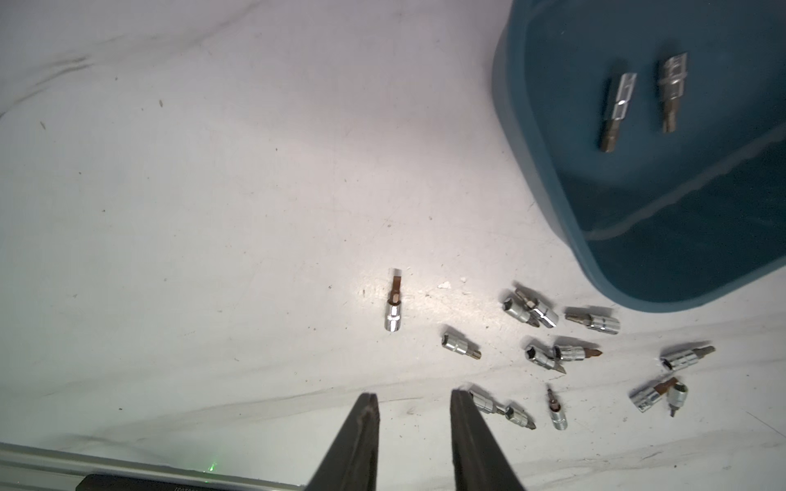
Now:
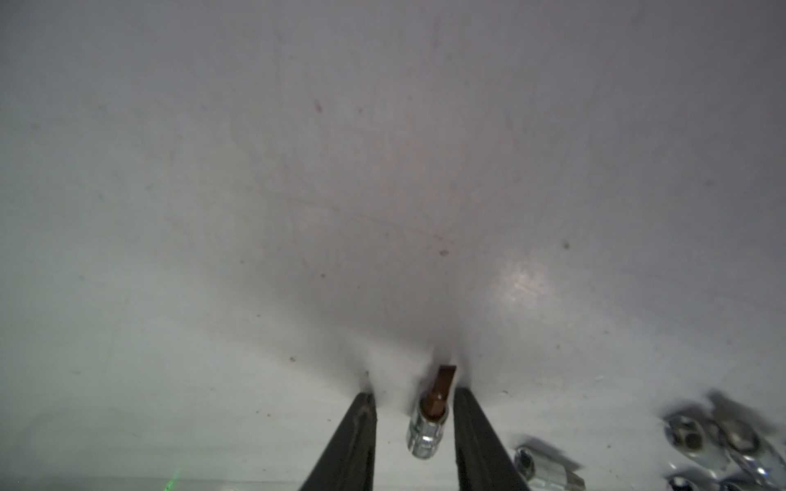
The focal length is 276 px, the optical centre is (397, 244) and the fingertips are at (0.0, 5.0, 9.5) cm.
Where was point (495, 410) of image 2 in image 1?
[425, 307]
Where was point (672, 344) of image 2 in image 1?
[486, 258]
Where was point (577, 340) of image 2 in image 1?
[448, 260]
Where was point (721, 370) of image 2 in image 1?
[511, 269]
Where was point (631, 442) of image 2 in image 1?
[496, 323]
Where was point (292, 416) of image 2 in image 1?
[326, 327]
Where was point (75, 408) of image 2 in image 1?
[208, 340]
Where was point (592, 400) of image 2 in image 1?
[466, 295]
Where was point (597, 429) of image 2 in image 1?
[476, 315]
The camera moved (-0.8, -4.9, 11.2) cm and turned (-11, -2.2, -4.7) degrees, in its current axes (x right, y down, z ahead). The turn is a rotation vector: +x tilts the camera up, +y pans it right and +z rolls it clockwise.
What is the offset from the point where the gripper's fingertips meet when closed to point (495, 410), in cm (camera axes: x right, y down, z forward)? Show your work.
In image 1: (425, 307)
Lens distortion: small
With the camera's turn undone = (425, 307) rotated by (11, 2.2, 4.7) degrees = (432, 256)
Shift in y = 256 - 410 = -154 px
Pixels from centre = 256 - 244 = 12 px
Depth = (focal length · move down - pixels from centre · move ahead) / shift = (276 · (-4.9) - 12 · 11.2) / (-154) = (-1352.4 - 134.4) / (-154) = -1486.8 / (-154) = 9.7 cm
Right of the camera ≈ 3.4 cm
Down from the camera ≈ 5.5 cm
Offset = (right, down, depth) - fingertips = (3.4, 5.5, 9.7) - (0.0, 5.0, 9.5) = (3.4, 0.5, 0.2) cm
Between the fingers? maybe
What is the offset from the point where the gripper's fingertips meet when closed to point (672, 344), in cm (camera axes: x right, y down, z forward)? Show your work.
In image 1: (486, 258)
Lens distortion: small
With the camera's turn undone = (486, 258) rotated by (11, 2.2, 4.7) degrees = (499, 213)
Shift in x = 499 - 672 = -173 px
Pixels from centre = 499 - 397 = 102 px
Depth = (focal length · move right - pixels from centre · move ahead) / shift = (276 · (-0.8) - 102 · 11.2) / (-173) = (-220.8 - 1142.4) / (-173) = -1363.2 / (-173) = 7.9 cm
Right of the camera ≈ 7.9 cm
Down from the camera ≈ 2.7 cm
Offset = (right, down, depth) - fingertips = (7.9, 2.7, 7.9) - (0.0, 5.0, 9.5) = (7.9, -2.3, -1.6) cm
Between the fingers? no
